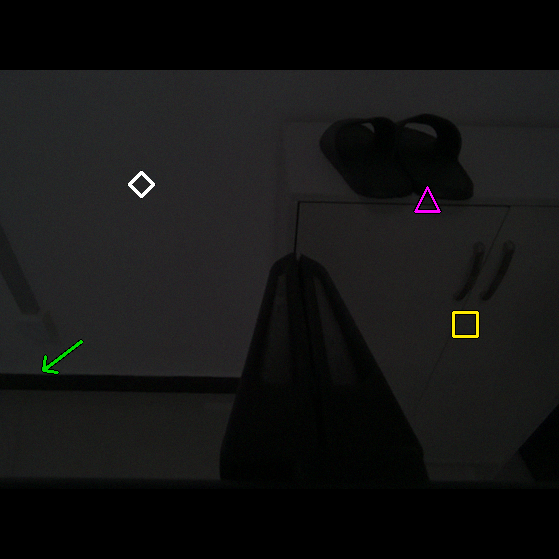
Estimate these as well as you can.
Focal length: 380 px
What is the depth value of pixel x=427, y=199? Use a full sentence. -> Pixel x=427, y=199 sits 405 mm from the camera.
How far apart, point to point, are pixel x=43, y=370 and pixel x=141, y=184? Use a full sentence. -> The actual distance between pixel x=43, y=370 and pixel x=141, y=184 is close to 595 mm.
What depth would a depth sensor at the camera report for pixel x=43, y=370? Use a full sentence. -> From where the picture was taken, pixel x=43, y=370 is about 917 mm away.
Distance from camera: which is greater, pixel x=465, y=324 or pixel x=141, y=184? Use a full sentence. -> In terms of distance to the camera, between pixel x=465, y=324 and pixel x=141, y=184 the larger belongs to pixel x=141, y=184.
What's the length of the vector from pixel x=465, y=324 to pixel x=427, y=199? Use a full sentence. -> Measured in 3D, the distance from pixel x=465, y=324 to pixel x=427, y=199 is 216 mm.
